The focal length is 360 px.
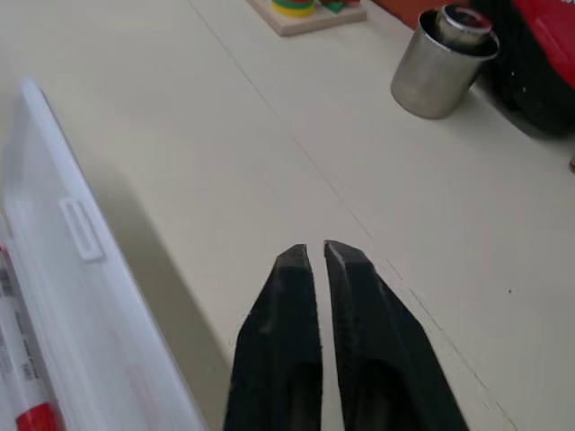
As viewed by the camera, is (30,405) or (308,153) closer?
(30,405)

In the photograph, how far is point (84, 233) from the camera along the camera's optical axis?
0.123 meters

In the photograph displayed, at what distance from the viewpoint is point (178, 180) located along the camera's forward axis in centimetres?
25.5

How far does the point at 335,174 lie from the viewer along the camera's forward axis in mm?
292

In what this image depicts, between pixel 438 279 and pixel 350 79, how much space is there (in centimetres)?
22.6

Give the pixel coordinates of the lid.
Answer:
(82,297)

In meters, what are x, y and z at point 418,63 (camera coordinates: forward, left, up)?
(0.323, -0.122, 0.142)

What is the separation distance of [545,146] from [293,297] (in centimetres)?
41.7

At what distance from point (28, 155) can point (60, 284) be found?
2.55 inches

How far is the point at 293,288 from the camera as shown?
0.242 ft

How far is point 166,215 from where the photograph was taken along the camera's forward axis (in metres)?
0.239

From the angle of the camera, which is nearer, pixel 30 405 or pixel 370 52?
pixel 30 405

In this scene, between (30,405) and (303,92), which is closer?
(30,405)

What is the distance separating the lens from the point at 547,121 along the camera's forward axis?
356 mm

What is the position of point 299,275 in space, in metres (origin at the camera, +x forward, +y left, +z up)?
(0.078, -0.003, -0.013)

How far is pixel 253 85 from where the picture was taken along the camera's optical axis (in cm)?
33.5

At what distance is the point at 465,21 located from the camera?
309 mm

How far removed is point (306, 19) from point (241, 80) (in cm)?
12.9
